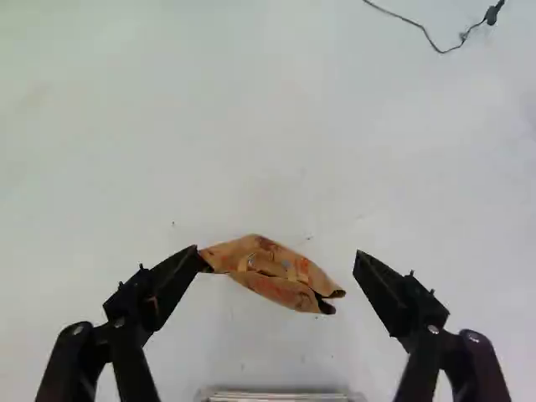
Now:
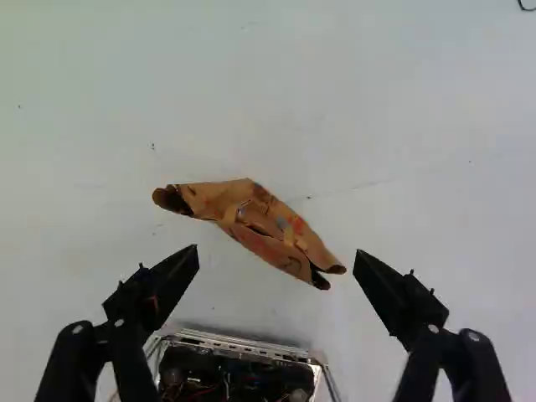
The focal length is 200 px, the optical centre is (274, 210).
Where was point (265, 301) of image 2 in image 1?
[292, 349]
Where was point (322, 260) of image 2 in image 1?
[325, 288]
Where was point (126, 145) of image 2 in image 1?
[153, 228]
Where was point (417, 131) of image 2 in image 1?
[384, 165]
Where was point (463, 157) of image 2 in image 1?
[432, 175]
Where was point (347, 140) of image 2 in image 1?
[328, 185]
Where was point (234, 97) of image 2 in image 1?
[232, 174]
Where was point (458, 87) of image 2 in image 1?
[406, 124]
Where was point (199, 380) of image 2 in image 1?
out of view
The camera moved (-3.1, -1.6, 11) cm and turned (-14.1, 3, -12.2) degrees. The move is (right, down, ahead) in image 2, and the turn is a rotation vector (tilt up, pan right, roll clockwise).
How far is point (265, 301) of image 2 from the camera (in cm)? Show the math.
Same point in image 1: (292, 349)
Lens distortion: small
Without the rotation = (292, 349) rotated by (14.1, -3, 12.2) degrees = (259, 285)
Shift in y = 285 - 301 = -16 px
Pixels from centre = 285 - 210 = 75 px
Depth = (focal length * move down - pixels from centre * move ahead) / shift = (200 * (-1.6) - 75 * 11) / (-16) = (-320 - 825) / (-16) = -1145 / (-16) = 71.6 cm
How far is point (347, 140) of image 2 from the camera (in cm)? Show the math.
Same point in image 1: (328, 185)
Lens distortion: small
Without the rotation = (328, 185) rotated by (14.1, -3, 12.2) degrees = (329, 145)
Shift in x = 329 - 347 = -18 px
Pixels from centre = 329 - 274 = 55 px
Depth = (focal length * move right - pixels from centre * move ahead) / shift = (200 * (-3.1) - 55 * 11) / (-18) = (-620 - 605) / (-18) = -1225 / (-18) = 68.1 cm
